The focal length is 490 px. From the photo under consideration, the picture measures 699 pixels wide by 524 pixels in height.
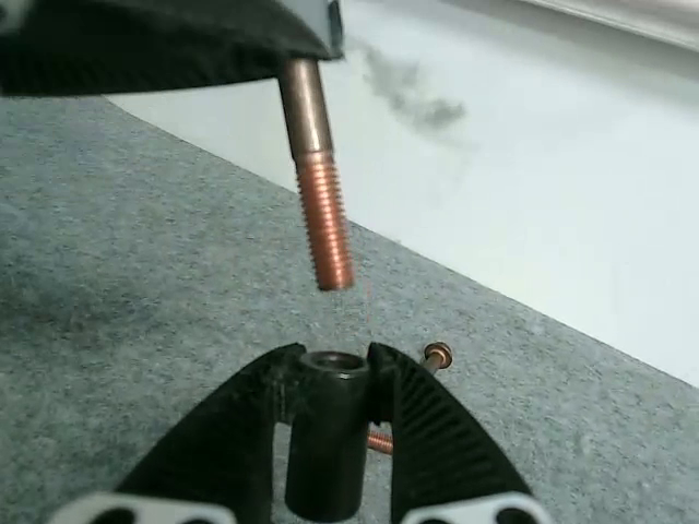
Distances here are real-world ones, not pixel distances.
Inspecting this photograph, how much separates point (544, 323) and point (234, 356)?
0.29 meters

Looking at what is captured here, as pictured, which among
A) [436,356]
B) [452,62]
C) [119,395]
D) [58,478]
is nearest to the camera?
[58,478]

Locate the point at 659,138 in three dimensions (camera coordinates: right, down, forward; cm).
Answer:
(23.1, -9.8, 38.7)

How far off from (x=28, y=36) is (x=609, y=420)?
39.3 centimetres

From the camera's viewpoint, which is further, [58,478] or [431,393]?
[58,478]

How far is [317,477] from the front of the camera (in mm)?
113

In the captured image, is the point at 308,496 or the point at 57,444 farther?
the point at 57,444

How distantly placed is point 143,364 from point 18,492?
3.72 inches

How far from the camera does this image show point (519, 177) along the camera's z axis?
445 millimetres

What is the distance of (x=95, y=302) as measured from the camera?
12.73 inches

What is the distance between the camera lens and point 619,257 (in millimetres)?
427

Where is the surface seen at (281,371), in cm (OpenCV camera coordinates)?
(-1.9, 2.5, 11.5)

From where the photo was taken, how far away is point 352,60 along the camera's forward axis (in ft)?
1.59

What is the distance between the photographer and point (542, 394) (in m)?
0.36

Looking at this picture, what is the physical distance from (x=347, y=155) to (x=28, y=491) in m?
0.39

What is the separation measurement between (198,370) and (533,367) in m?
0.25

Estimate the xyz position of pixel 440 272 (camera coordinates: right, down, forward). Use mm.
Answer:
(77, 10, 488)

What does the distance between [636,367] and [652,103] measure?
0.735 ft

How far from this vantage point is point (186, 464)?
80mm

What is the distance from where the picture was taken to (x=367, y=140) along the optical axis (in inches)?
19.75

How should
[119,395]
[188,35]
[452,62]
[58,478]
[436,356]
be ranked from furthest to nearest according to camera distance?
[452,62], [436,356], [119,395], [58,478], [188,35]

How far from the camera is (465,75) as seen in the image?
0.44 metres

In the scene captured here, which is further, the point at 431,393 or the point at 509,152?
the point at 509,152
